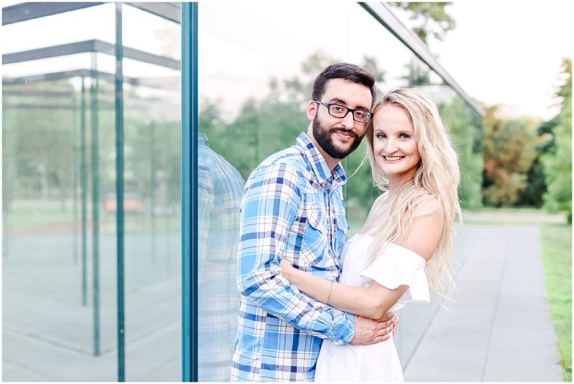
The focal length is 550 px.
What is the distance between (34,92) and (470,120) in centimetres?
871

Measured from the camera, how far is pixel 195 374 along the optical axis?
191 cm

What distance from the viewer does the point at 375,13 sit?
354cm

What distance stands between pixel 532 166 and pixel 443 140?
1221 inches

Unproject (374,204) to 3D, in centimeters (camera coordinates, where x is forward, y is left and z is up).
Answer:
(227, -36, -5)

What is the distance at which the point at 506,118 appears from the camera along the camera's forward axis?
32062 mm

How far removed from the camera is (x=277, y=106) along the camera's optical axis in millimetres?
3619

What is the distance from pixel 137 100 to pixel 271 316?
8.07m

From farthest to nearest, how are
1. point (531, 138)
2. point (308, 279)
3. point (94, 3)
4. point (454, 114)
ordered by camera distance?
1. point (531, 138)
2. point (454, 114)
3. point (94, 3)
4. point (308, 279)

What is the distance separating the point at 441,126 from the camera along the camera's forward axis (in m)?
1.94

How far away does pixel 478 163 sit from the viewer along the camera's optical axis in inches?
563

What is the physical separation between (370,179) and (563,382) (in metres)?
2.30

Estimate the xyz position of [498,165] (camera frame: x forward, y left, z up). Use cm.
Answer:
(3180, -1225, 151)

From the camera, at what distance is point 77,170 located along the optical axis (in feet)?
37.7

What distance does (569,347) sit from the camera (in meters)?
5.36

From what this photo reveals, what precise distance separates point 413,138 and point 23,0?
1.96 meters

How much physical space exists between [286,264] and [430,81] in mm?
5149

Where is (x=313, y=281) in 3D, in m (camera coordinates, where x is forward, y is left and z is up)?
(1.72, -0.08, -0.28)

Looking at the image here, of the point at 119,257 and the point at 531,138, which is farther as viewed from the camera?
the point at 531,138

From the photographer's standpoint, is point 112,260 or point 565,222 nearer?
point 112,260

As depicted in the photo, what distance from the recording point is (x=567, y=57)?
12.2 meters

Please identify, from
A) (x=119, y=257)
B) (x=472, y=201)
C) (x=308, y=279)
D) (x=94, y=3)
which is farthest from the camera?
(x=472, y=201)
